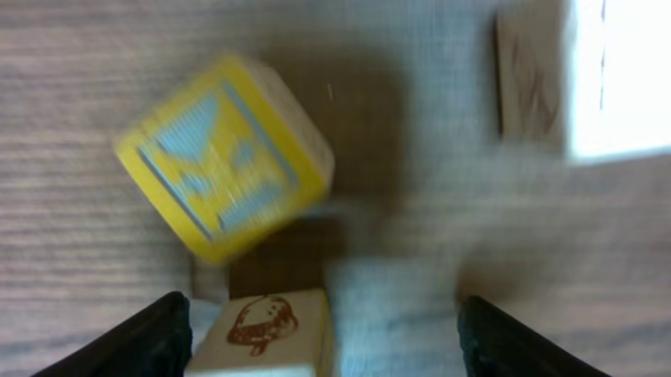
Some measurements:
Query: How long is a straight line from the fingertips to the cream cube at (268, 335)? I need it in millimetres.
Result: around 20 millimetres
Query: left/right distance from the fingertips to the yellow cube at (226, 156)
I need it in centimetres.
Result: left: 1.9 centimetres
